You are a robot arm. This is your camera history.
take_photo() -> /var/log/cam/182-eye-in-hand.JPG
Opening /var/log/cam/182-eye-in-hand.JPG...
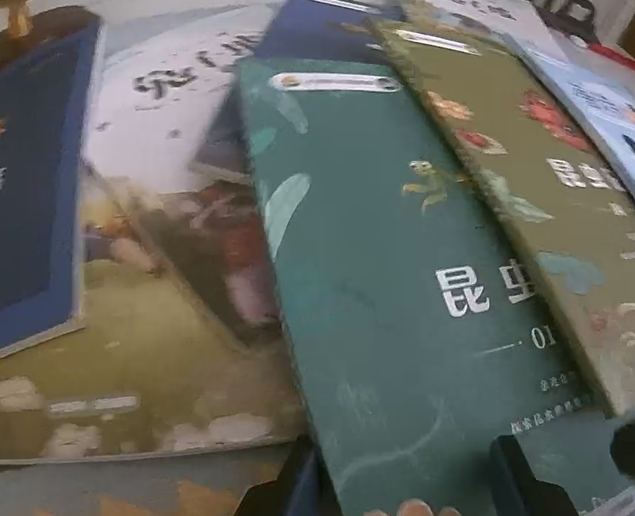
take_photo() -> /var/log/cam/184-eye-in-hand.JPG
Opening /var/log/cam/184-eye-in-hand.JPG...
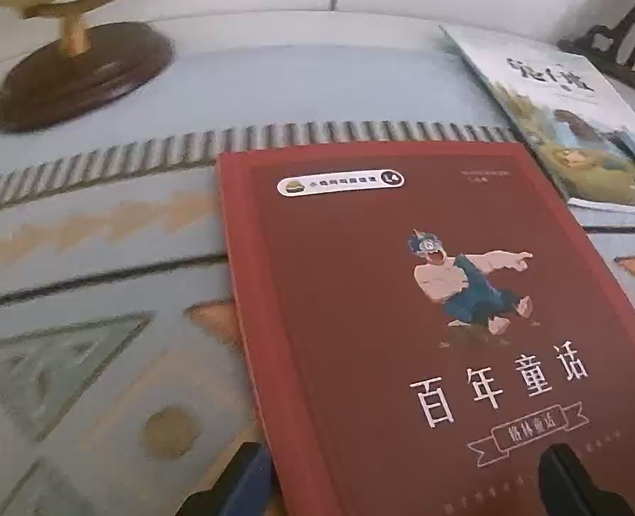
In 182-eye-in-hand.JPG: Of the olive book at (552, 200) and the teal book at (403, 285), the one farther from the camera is the olive book.
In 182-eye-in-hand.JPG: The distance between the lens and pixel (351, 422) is 10.9 cm.
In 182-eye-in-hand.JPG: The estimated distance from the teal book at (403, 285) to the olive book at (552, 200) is 8.2 cm.
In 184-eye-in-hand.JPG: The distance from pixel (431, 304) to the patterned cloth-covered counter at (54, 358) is 14.1 cm.
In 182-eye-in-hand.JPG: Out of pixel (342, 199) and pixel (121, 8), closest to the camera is pixel (342, 199).
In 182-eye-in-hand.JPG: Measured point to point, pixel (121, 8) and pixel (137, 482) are 39.4 cm apart.
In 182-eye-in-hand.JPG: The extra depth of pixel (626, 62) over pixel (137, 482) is 28.5 cm.
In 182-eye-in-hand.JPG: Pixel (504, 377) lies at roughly 12.1 cm from the camera.
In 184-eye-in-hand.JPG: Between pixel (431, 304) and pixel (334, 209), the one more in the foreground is pixel (431, 304).
